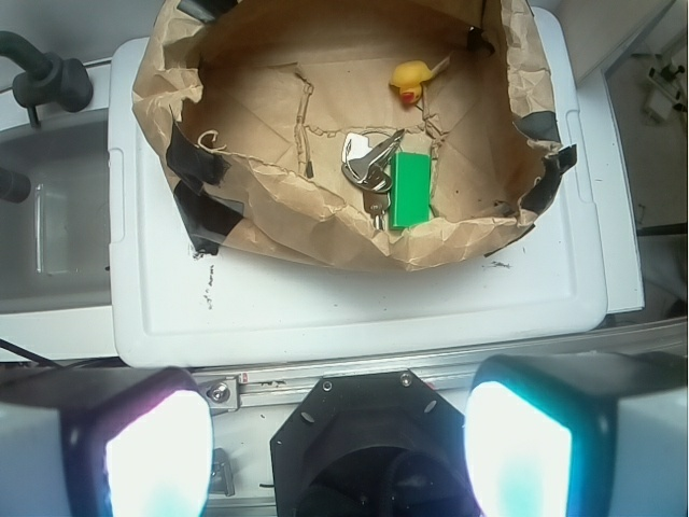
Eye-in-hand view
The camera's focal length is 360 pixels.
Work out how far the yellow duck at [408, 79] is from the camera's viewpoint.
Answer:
11 inches.
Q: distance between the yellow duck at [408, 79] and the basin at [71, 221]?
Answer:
13 inches.
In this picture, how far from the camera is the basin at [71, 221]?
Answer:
12 inches.
